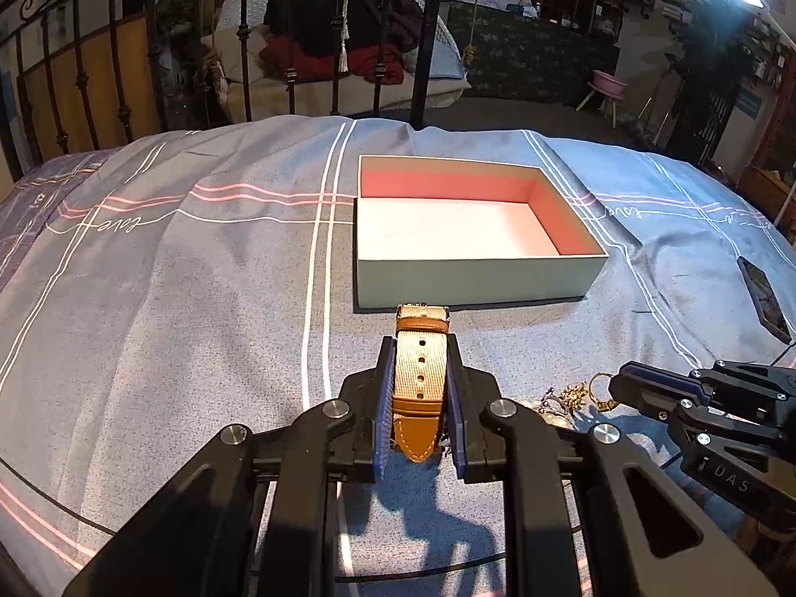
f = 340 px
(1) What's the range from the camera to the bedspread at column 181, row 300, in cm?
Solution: about 20.7 cm
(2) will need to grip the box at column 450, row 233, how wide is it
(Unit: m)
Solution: about 0.213 m
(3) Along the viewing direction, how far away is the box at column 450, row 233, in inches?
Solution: about 12.7 in
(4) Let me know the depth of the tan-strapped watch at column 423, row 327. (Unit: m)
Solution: about 0.110 m
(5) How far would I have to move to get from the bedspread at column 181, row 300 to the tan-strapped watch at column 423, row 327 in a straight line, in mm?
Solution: about 206 mm
